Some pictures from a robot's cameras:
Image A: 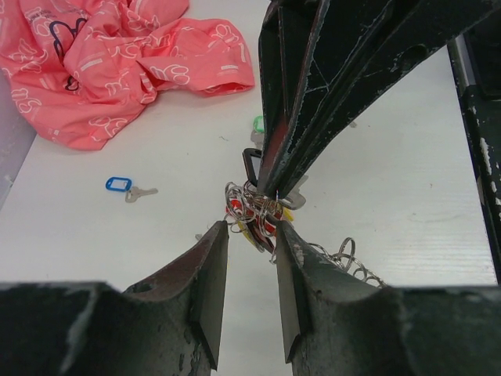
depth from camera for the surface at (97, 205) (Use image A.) 0.458 metres
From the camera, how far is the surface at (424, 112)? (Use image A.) 0.381 metres
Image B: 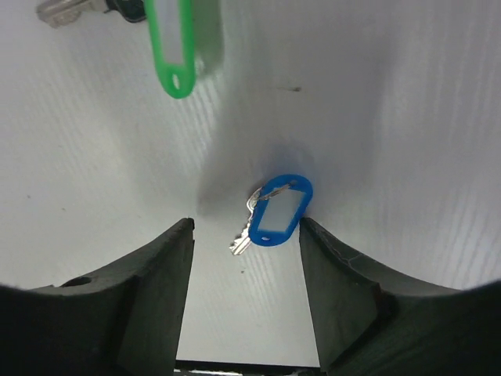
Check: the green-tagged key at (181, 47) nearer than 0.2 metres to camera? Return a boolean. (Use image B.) true
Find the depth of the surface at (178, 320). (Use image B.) 0.116 metres
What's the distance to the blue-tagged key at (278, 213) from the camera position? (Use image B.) 0.148 metres
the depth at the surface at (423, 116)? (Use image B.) 0.112 metres
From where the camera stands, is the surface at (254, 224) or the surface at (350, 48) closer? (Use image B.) the surface at (350, 48)
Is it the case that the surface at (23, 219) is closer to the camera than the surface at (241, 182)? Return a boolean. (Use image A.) false
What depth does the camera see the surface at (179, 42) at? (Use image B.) 0.100 metres
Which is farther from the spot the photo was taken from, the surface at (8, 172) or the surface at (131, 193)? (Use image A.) the surface at (8, 172)
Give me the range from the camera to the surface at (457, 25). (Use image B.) 0.095 metres
